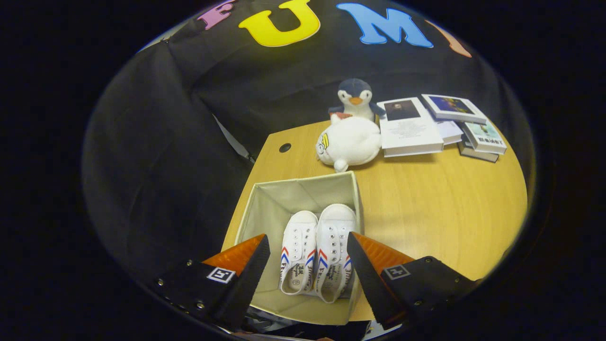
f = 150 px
How much farther from the camera is the spot at (346, 97) than the open box near (265, 209) (metres)? Return JSON. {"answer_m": 0.070}
So how far away from us is the spot at (388, 170) in this picture (metres)? Return JSON. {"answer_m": 0.383}
I need the actual distance from the open box near (265, 209) to the spot at (202, 150), not the on-screen one. Report lengths in metres. Return JSON. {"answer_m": 0.673}
What's the 3D distance the spot at (373, 147) to the spot at (388, 170) (metres)? Return JSON. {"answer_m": 0.087}
From the camera's point of view, how much farther is the spot at (373, 147) than the spot at (423, 245) (metres)? Return JSON. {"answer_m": 0.130}
the depth at the spot at (202, 150) (metres)? Return JSON. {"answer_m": 0.709}
